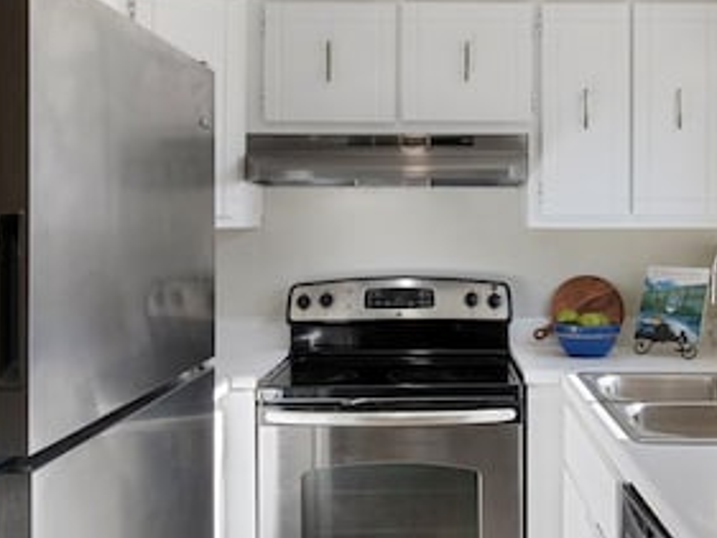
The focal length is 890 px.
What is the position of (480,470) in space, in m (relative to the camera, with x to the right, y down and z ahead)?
(0.35, 0.56, 2.48)

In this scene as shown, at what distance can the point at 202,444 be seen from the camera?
1.77 meters

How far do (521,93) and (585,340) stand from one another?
824mm

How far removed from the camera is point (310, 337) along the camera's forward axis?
3.05 m

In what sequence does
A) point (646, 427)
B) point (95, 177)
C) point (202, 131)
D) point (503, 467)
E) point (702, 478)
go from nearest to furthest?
point (95, 177) → point (702, 478) → point (202, 131) → point (646, 427) → point (503, 467)

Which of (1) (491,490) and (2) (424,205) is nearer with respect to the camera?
(1) (491,490)

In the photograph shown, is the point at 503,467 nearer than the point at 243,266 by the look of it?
Yes

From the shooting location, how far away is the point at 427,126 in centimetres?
287

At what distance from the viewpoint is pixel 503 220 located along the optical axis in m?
3.08

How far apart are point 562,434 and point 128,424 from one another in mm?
1460

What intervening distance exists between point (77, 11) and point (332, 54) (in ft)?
5.91

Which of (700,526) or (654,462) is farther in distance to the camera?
(654,462)

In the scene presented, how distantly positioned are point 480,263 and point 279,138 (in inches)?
32.3

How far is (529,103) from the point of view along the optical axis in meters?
2.83

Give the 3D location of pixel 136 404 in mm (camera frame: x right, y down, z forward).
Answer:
(-334, 205, 1423)

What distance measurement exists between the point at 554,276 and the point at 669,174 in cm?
54

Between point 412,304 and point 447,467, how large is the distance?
669 mm

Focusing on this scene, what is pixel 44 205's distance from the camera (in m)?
1.07

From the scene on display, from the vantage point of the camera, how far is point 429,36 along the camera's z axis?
2.87 m

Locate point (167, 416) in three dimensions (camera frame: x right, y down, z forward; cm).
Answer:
(-31, 24, 153)

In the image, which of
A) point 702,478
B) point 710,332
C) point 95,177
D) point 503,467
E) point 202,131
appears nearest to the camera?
point 95,177

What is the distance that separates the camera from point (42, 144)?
1.06 metres

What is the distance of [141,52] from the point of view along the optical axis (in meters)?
1.38
